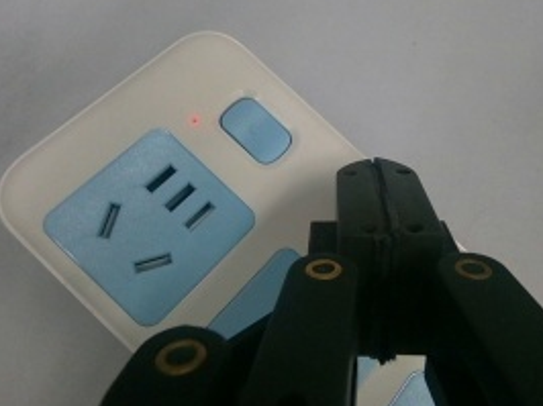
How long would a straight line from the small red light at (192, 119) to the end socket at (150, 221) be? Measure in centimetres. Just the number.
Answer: 2.8
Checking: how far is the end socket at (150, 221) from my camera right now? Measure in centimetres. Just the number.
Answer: 10.3
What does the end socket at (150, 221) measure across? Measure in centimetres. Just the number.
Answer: 3.5
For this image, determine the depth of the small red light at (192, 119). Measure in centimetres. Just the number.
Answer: 11.3
